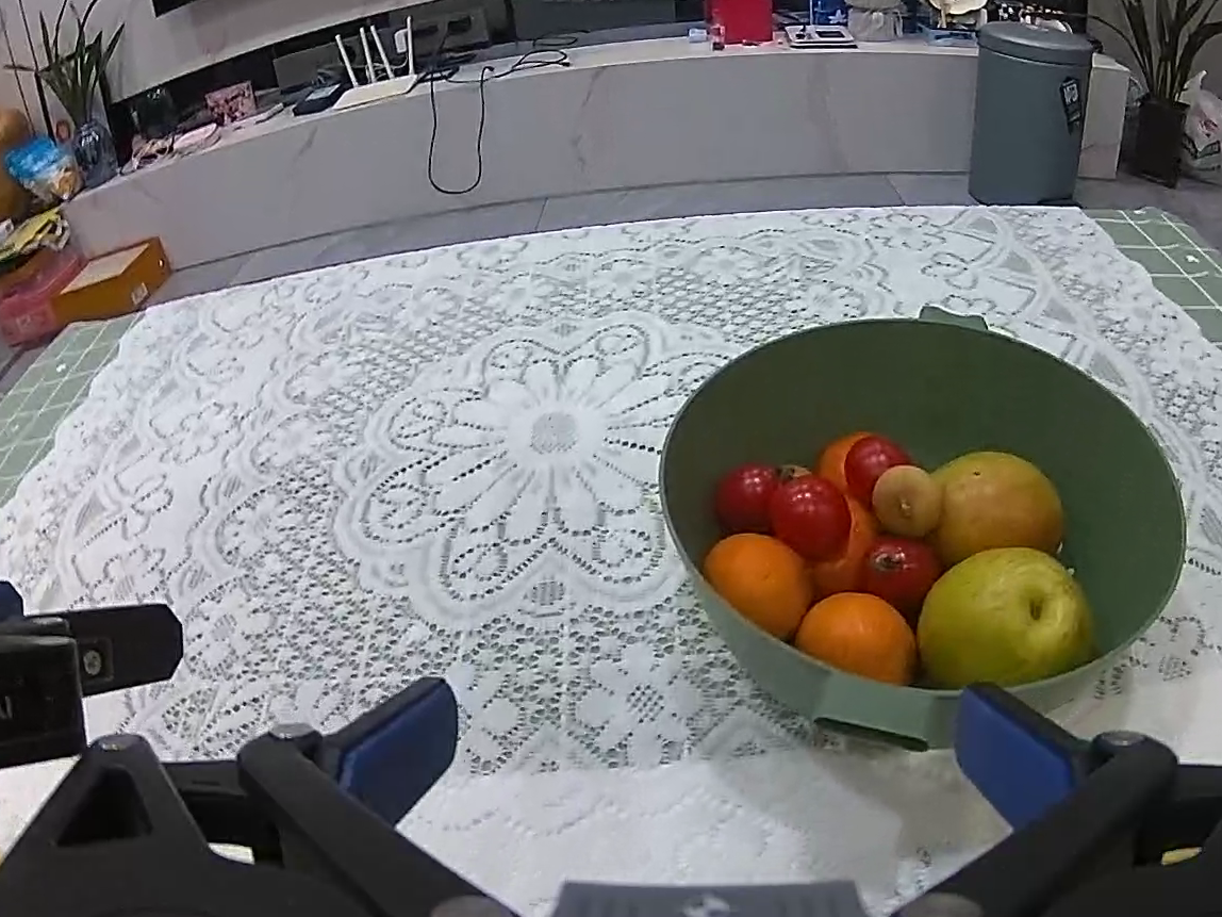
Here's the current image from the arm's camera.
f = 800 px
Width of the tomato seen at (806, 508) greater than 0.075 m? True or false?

False.

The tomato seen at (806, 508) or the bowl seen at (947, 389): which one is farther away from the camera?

The bowl.

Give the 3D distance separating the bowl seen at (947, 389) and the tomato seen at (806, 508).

0.108 m.

